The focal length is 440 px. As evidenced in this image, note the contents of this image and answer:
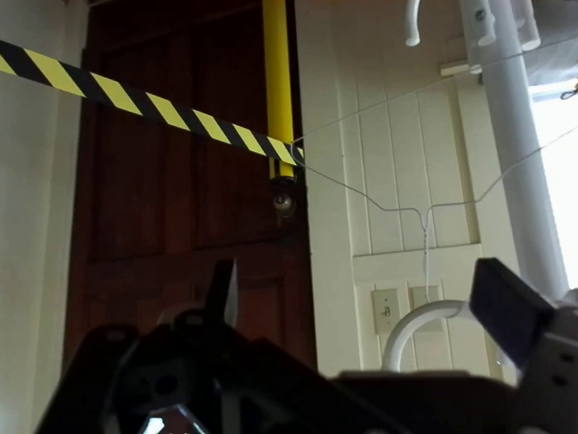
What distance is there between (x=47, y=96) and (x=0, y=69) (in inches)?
46.02

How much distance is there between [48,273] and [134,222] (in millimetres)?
359

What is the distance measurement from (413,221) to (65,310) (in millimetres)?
1166

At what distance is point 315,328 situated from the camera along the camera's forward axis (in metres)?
1.205

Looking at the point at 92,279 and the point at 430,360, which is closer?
the point at 430,360

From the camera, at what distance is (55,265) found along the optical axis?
151.1cm

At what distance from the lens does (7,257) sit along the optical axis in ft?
4.519

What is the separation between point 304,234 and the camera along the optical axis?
1281 millimetres

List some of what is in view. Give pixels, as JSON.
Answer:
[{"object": "thin white wire hanger", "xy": [425, 228]}]

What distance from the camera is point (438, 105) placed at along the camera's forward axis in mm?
1258

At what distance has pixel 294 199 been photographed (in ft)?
4.295

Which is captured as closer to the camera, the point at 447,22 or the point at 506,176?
the point at 506,176

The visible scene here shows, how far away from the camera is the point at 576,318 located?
0.381ft

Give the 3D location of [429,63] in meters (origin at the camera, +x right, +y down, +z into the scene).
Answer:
(0.405, -0.443, 1.297)

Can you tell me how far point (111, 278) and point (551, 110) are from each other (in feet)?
4.538

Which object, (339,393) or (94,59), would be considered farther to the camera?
(94,59)

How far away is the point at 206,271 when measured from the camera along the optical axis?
1350 millimetres

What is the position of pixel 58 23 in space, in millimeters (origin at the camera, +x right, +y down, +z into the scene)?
(-929, -778, 1757)
